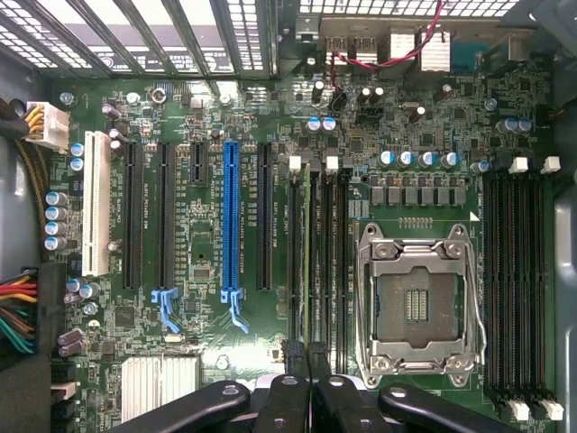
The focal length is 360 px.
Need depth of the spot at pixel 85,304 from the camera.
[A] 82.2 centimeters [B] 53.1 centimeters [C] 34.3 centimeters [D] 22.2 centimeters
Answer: [D] 22.2 centimeters
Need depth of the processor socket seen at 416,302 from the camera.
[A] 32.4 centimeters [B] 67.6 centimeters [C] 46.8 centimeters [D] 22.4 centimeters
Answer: [D] 22.4 centimeters
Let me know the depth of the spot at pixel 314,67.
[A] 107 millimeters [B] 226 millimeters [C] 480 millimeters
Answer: [B] 226 millimeters
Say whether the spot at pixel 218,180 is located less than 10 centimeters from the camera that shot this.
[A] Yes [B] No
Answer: [B] No
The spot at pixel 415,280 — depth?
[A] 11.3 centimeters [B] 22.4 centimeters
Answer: [B] 22.4 centimeters
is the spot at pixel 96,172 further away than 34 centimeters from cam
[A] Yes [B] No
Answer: [B] No
